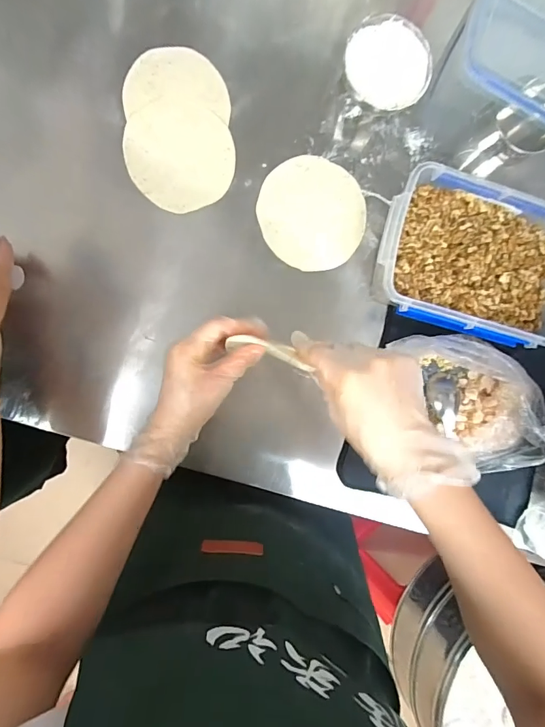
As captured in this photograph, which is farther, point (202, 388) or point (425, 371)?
point (425, 371)

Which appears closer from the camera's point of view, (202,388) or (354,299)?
(202,388)

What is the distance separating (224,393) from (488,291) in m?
0.364

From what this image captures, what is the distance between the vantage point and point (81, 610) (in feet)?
1.119

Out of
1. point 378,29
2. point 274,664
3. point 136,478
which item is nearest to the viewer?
point 274,664

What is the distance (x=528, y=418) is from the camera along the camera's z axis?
0.531 metres

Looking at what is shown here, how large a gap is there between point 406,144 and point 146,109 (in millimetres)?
345

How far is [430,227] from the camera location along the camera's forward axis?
0.524m

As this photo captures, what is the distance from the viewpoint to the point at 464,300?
525 millimetres

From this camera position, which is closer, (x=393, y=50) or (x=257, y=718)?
(x=257, y=718)

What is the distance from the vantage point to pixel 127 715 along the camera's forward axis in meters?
0.212

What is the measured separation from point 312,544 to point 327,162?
48.9 centimetres

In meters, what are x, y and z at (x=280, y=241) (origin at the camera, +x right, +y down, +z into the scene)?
(0.010, -0.162, 0.552)

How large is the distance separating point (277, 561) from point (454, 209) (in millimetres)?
472

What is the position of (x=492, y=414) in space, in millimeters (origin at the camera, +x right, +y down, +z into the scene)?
(294, 68, 557)

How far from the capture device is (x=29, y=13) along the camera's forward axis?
0.623 m

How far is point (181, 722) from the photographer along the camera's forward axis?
0.711 ft

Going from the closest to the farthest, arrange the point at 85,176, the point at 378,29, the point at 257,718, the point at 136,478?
1. the point at 257,718
2. the point at 136,478
3. the point at 378,29
4. the point at 85,176

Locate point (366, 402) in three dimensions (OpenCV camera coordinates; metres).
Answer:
(0.071, 0.029, 0.313)

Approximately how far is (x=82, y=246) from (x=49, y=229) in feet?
0.220

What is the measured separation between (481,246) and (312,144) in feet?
0.846

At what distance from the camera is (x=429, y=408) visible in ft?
1.891

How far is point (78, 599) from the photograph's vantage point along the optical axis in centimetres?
34.0
